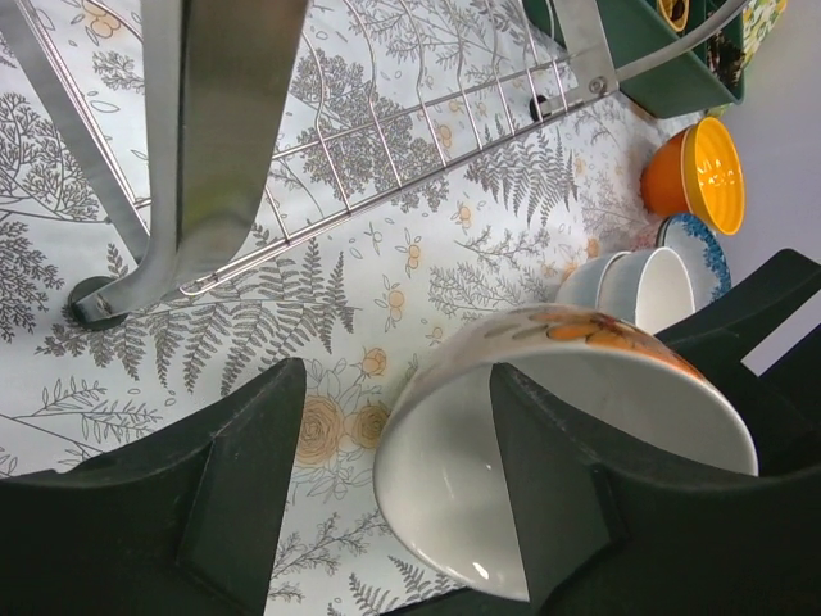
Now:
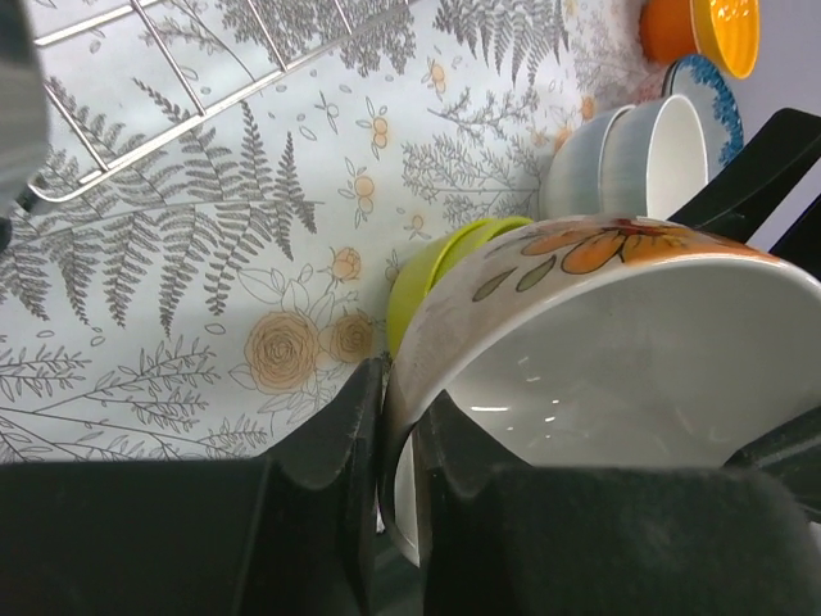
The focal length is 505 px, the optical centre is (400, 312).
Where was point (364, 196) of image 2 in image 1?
[395, 307]
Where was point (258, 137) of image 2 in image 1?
[317, 253]
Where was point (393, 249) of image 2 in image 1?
[414, 353]
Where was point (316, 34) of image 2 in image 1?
[371, 178]
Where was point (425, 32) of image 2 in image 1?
[457, 181]
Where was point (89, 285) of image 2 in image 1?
[173, 356]
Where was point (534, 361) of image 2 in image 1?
hidden
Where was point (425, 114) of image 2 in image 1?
[451, 245]
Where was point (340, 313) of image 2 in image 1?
[364, 403]
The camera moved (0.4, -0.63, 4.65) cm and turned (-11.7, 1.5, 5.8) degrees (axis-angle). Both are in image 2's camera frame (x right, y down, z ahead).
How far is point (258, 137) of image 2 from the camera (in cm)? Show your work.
Match in image 1: (317, 253)
Lens distortion: small
Corrected for the turn = (317, 253) rotated by (11.7, -1.5, -5.8) degrees = (288, 154)
Shift in x = 288 - 258 = 30 px
Pixels from centre = 288 - 400 = -112 px
Depth = (focal length × move right - pixels from centre × move ahead) / shift = (505 × 0.4 - (-112) × 4.65) / 30 = (202 - (-520.8)) / 30 = 722.8 / 30 = 24.1 cm
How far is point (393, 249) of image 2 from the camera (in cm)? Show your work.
Match in image 1: (414, 353)
Lens distortion: small
Corrected for the turn = (414, 353) rotated by (11.7, -1.5, -5.8) degrees = (400, 249)
Shift in x = 400 - 393 = 7 px, too small to triangulate
Depth ≈ 28.9 cm
